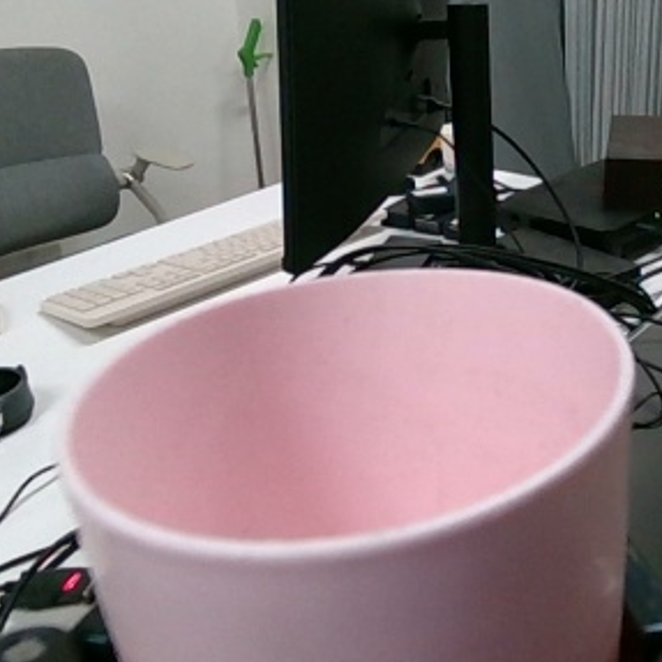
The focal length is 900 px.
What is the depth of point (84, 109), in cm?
211.1
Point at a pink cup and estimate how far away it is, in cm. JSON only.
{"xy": [347, 487], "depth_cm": 14.3}
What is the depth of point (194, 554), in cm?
7.7
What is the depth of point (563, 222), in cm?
108.4
